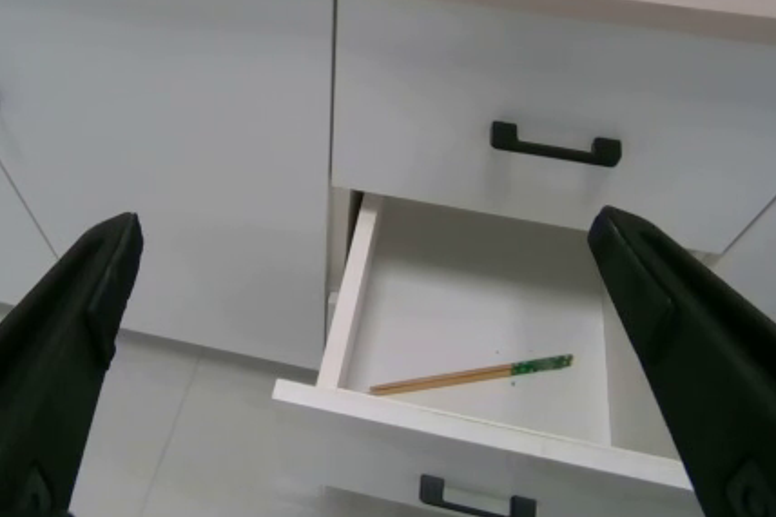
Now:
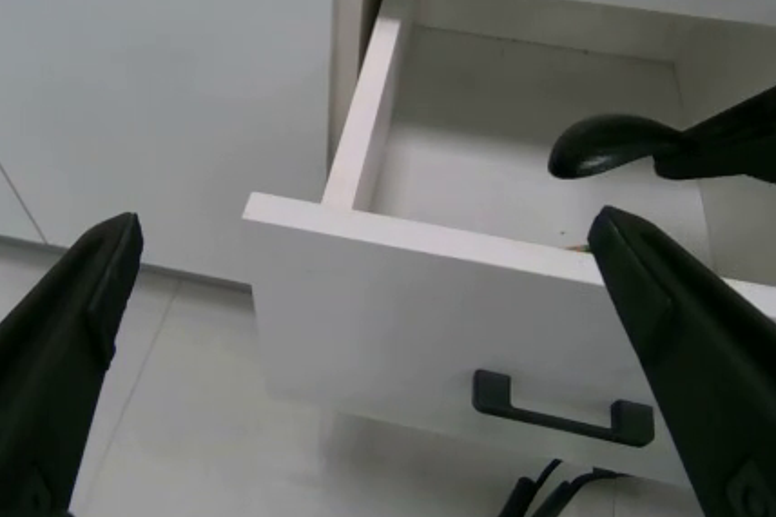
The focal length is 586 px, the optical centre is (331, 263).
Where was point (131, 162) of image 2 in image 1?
[169, 275]
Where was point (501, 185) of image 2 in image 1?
[455, 309]
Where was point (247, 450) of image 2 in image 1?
[259, 495]
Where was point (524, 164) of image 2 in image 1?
[475, 292]
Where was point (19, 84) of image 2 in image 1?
[84, 222]
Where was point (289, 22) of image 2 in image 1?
[296, 206]
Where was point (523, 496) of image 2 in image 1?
out of view
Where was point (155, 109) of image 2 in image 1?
[191, 246]
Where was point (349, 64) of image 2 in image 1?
[340, 231]
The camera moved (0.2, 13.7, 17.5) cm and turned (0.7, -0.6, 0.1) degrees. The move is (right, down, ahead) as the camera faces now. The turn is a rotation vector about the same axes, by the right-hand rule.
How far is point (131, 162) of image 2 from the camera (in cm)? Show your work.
Same point in image 1: (169, 275)
Lens distortion: small
With the camera's turn undone = (169, 275) rotated by (-0.7, 0.6, -0.1) degrees = (176, 282)
Parallax in y = 282 - 162 = 120 px
Pixels from centre = 282 - 263 = 19 px
Depth = (focal length * move down - pixels from centre * move ahead) / parallax = (586 * 13.7 - 19 * 17.5) / 120 = (8028.2 - 332.5) / 120 = 7695.7 / 120 = 64.1 cm
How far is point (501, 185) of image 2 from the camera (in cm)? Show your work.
Same point in image 1: (455, 309)
Lens distortion: small
With the camera's turn undone = (455, 309) rotated by (-0.7, 0.6, -0.1) degrees = (462, 316)
Parallax in y = 316 - 185 = 131 px
Pixels from centre = 316 - 263 = 53 px
Depth = (focal length * move down - pixels from centre * move ahead) / parallax = (586 * 13.7 - 53 * 17.5) / 131 = (8028.2 - 927.5) / 131 = 7100.7 / 131 = 54.2 cm
